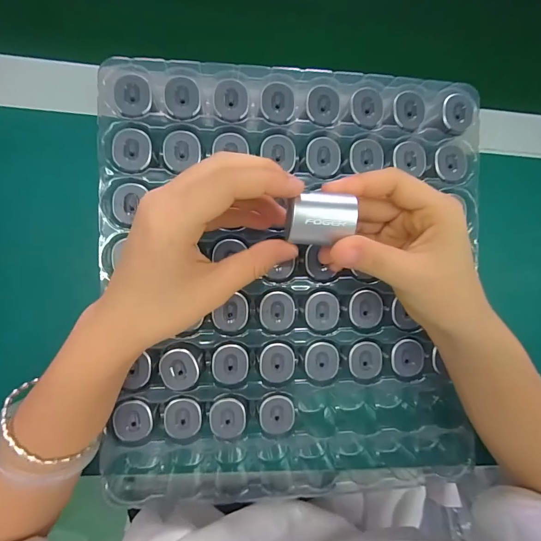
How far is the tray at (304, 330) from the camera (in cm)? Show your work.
Edge pixels: (287, 67), (290, 498)
True span ~ 35.6 cm
Span in the image = sqrt((290 - 287)**2 + (498 - 67)**2) = 431 px
Focal length ~ 350 px
Distance = focal length * true span / span in the image = 350 * 35.6 / 431 = 28.9 cm
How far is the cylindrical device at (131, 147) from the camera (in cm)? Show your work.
Edge pixels: (131, 128), (131, 173)
True span ~ 3.2 cm
Span in the image = 173 - 128 = 45 px
Distance = focal length * true span / span in the image = 350 * 3.2 / 45 = 24.9 cm
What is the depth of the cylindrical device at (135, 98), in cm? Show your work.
Edge pixels: (132, 74), (132, 117)
True span ~ 3.1 cm
Span in the image = 117 - 74 = 43 px
Distance = focal length * true span / span in the image = 350 * 3.1 / 43 = 25.2 cm
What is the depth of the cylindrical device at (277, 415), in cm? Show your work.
Edge pixels: (277, 395), (277, 435)
True span ~ 3.2 cm
Span in the image = 435 - 395 = 40 px
Distance = focal length * true span / span in the image = 350 * 3.2 / 40 = 28.0 cm
